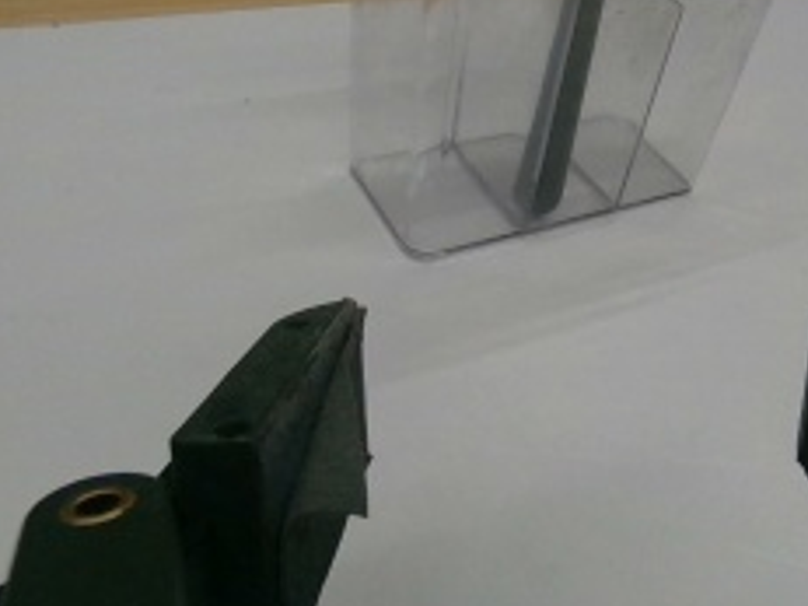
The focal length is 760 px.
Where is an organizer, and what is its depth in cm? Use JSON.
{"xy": [554, 19], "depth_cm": 20.7}
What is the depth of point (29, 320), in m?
0.205
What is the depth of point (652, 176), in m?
0.285
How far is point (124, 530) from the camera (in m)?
0.064
